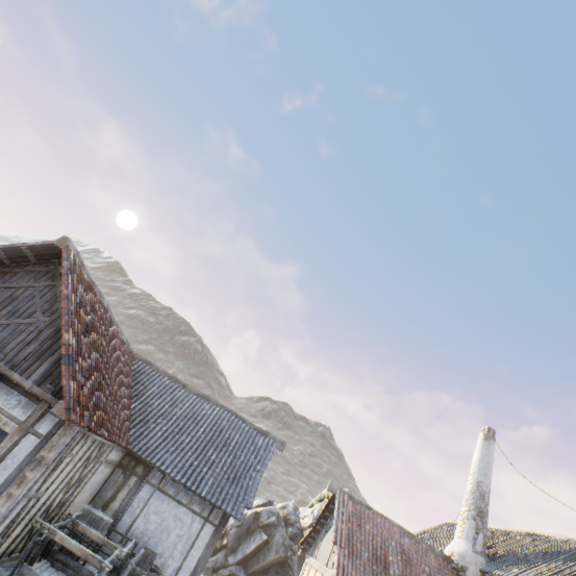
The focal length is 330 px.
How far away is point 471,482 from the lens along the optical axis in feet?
50.4

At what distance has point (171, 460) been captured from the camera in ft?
35.9

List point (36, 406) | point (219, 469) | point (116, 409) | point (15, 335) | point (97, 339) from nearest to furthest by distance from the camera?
point (36, 406) → point (15, 335) → point (97, 339) → point (116, 409) → point (219, 469)

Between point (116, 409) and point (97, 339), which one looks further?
point (116, 409)

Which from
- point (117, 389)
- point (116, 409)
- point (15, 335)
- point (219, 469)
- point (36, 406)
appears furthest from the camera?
point (219, 469)

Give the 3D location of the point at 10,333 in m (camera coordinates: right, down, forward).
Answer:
(-6.15, 1.06, 7.44)

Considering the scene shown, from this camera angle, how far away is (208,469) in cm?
1132

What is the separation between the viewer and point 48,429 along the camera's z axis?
685 centimetres

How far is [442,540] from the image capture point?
17.6m

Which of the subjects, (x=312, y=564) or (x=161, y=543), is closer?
(x=161, y=543)

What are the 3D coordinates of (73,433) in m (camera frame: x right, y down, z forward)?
(-4.54, 3.13, 7.00)

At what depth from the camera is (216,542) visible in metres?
10.5

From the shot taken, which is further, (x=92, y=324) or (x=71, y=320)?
(x=92, y=324)

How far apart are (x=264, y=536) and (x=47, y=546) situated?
13.3m

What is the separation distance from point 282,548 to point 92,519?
12970 mm

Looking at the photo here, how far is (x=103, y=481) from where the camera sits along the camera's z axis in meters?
10.6

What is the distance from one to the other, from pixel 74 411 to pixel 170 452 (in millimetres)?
5710

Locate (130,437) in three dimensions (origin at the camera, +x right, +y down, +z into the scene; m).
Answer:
(-5.27, 5.09, 11.06)

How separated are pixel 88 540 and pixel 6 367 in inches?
222

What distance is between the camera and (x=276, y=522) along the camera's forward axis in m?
19.4

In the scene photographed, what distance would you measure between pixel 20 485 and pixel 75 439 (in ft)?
3.75

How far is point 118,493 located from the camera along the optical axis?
10736 millimetres

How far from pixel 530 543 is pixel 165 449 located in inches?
642
